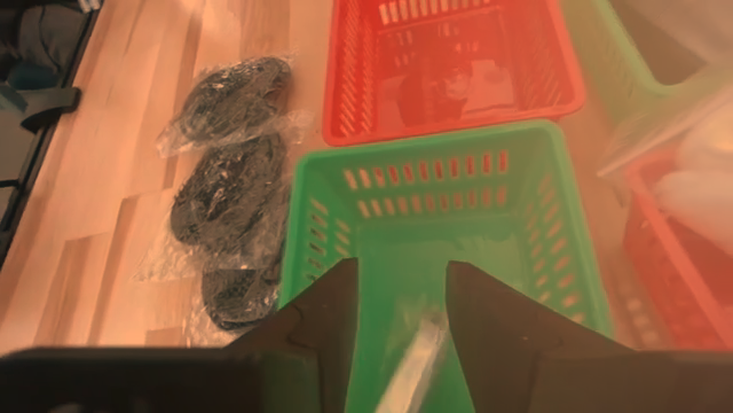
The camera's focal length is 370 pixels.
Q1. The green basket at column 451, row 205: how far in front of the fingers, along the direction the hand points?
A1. 84 millimeters

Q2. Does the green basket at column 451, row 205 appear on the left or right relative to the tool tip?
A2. right

